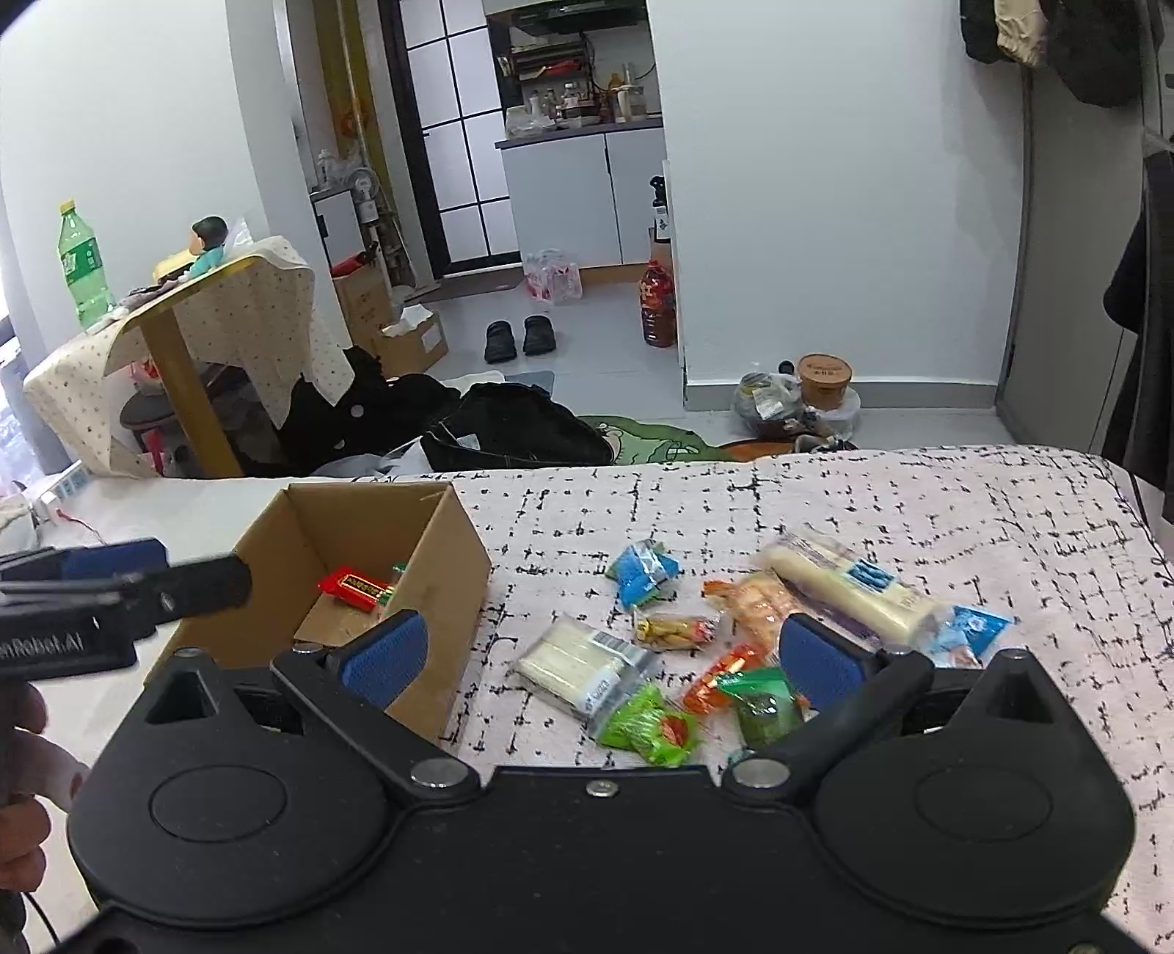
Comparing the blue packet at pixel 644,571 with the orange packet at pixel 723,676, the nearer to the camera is the orange packet.
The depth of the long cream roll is thirty-one centimetres.
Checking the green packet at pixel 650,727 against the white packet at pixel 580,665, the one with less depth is the green packet.
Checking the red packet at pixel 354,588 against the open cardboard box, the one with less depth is the open cardboard box.
